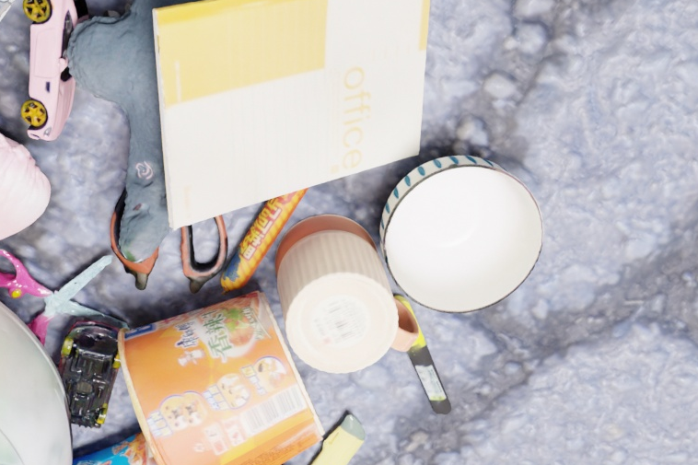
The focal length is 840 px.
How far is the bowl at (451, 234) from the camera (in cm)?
63.0
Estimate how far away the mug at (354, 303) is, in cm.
62.6
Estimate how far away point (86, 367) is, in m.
0.661
